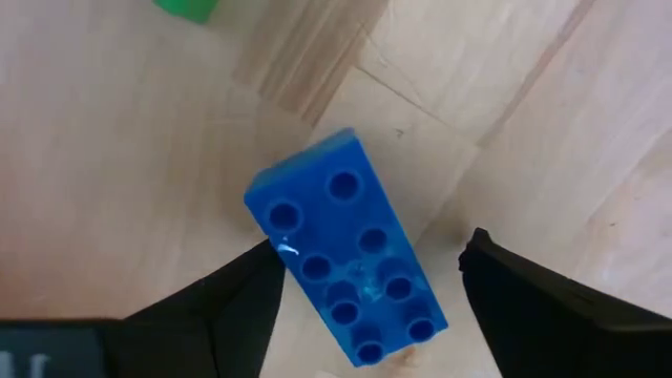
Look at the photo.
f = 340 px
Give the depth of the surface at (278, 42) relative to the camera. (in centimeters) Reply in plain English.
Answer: The z-distance from the camera to the surface at (278, 42) is 7.8 cm.
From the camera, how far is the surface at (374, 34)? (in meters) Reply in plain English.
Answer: The distance between the lens and the surface at (374, 34) is 0.080 m.
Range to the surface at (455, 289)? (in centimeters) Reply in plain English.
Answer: From the lens, the surface at (455, 289) is about 10.9 cm away.
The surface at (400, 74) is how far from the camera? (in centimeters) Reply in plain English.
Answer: Looking through the camera, the surface at (400, 74) is about 8.4 cm away.
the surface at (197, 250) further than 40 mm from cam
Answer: yep
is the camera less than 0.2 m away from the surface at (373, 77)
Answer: yep
